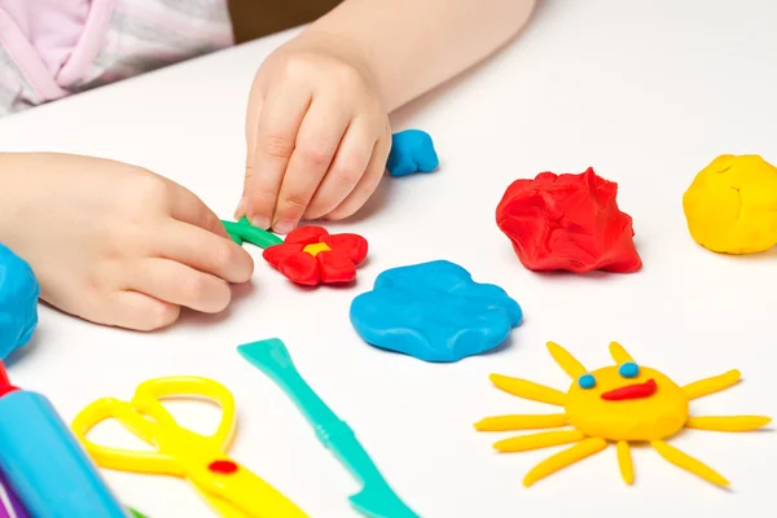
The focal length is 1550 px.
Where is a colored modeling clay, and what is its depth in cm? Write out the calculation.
Position in the image: (613, 415)
Opposite edges: (475, 425), (768, 417)
Apparent size = √((768 − 475)² + (425 − 417)²) = 293 px
Real size ≈ 10.7 cm
Depth = focal length × real size ÷ apparent size = 1550 × 10.7 ÷ 293 = 56.6 cm
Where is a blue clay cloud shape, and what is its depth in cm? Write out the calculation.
Position in the image: (434, 312)
Opposite edges: (351, 308), (522, 316)
Apparent size = √((522 − 351)² + (316 − 308)²) = 171 px
Real size ≈ 6.9 cm
Depth = focal length × real size ÷ apparent size = 1550 × 6.9 ÷ 171 = 62.5 cm
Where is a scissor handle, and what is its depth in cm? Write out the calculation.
Position in the image: (154, 426)
Opposite edges: (82, 443), (233, 400)
Apparent size = √((233 − 82)² + (443 − 400)²) = 157 px
Real size ≈ 5.9 cm
Depth = focal length × real size ÷ apparent size = 1550 × 5.9 ÷ 157 = 58.2 cm
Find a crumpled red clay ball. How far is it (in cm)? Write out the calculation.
Position in the image: (569, 224)
Opposite edges: (499, 203), (636, 249)
Apparent size = √((636 − 499)² + (249 − 203)²) = 145 px
Real size ≈ 6.1 cm
Depth = focal length × real size ÷ apparent size = 1550 × 6.1 ÷ 145 = 65.2 cm
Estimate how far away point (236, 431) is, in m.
0.583
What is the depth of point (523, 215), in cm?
66.6
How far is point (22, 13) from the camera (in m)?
0.880
